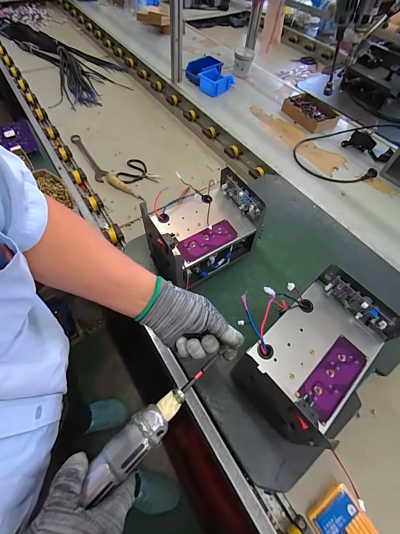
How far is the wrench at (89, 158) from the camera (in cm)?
103.0
